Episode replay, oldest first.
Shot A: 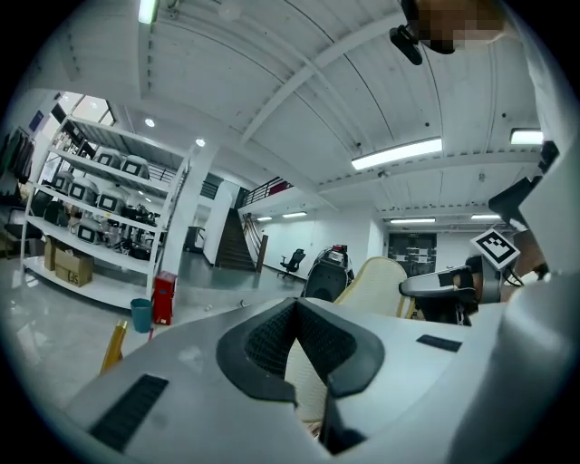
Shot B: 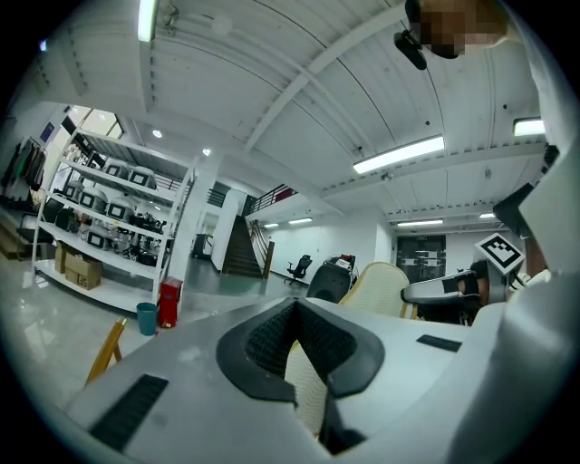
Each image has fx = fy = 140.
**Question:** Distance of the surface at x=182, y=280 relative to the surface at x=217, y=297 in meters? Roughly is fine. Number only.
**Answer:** 0.6

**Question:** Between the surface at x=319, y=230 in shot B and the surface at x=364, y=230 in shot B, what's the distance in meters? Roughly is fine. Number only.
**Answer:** 1.6

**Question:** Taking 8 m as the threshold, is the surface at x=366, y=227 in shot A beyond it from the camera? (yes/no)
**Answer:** No.

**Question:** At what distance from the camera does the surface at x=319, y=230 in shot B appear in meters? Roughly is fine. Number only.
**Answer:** 4.7

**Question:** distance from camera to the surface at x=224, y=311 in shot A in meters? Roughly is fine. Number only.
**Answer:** 1.8

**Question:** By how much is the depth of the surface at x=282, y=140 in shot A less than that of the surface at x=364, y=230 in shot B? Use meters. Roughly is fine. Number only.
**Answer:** 1.4

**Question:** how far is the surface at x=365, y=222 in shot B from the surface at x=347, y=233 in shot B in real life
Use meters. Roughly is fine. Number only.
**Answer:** 0.6

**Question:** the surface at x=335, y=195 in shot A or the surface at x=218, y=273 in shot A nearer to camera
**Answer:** surface at x=218, y=273 in shot A

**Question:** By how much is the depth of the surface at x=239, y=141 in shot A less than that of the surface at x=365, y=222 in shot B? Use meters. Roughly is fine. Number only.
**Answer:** 1.5

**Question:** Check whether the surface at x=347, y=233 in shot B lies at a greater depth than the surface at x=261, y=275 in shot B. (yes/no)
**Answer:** No.

